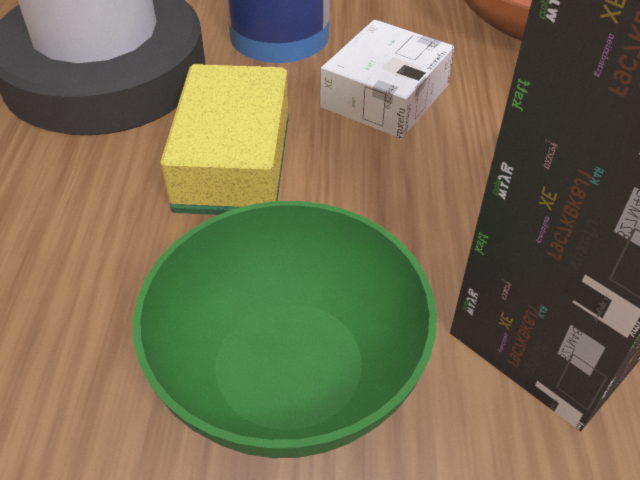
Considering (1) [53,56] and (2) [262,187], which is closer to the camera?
(2) [262,187]

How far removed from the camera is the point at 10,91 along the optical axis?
40.5 centimetres

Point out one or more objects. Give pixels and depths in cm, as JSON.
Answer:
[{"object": "sponge", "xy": [226, 139], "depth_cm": 35.8}, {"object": "bowl", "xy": [285, 328], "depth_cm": 31.9}]

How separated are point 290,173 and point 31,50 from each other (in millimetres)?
172

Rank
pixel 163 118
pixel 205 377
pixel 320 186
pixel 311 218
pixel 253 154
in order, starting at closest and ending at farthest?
pixel 205 377 < pixel 311 218 < pixel 253 154 < pixel 320 186 < pixel 163 118

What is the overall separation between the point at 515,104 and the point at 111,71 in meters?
0.260

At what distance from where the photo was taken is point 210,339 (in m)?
0.310

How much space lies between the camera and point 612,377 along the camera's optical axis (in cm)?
25.8

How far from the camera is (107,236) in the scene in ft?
1.189

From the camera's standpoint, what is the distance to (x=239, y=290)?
32.3cm

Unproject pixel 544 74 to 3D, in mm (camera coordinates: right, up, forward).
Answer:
(67, 49, 209)

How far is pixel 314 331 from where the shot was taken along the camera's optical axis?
12.53 inches

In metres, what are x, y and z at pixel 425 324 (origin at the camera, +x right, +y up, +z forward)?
(0.042, -0.033, 0.277)

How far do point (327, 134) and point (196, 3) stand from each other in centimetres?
17.9

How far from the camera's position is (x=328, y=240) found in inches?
12.62

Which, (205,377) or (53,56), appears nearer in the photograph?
(205,377)

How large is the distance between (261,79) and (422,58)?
3.92 inches

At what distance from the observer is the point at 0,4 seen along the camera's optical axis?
1.699 feet
